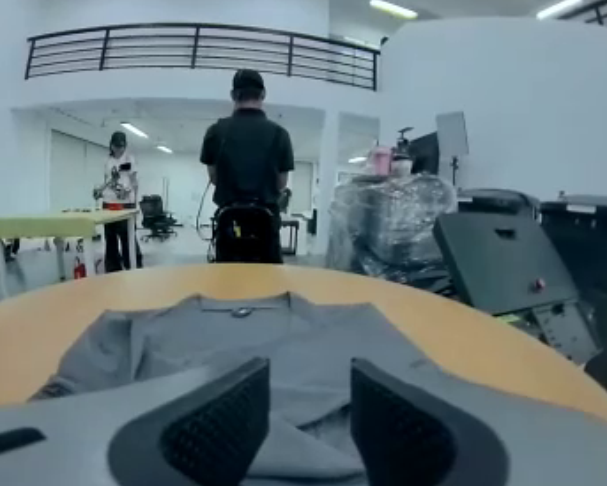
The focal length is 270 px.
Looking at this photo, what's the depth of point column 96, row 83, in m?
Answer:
around 3.069 metres
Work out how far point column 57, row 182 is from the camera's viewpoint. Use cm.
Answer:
around 433.3 centimetres
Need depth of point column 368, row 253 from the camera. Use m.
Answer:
around 1.226 metres
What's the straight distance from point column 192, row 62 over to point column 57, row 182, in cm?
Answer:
around 387.3 centimetres
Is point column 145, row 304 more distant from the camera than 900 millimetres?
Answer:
no
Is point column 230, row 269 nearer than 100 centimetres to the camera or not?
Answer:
yes
